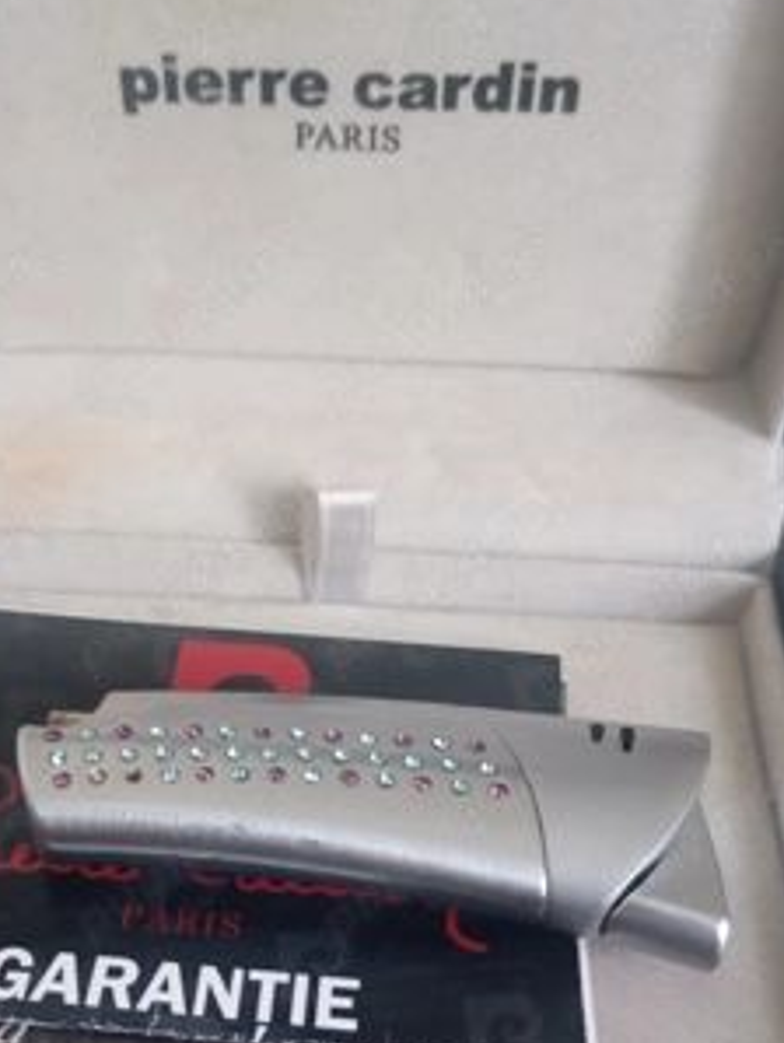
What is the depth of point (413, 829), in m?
0.121
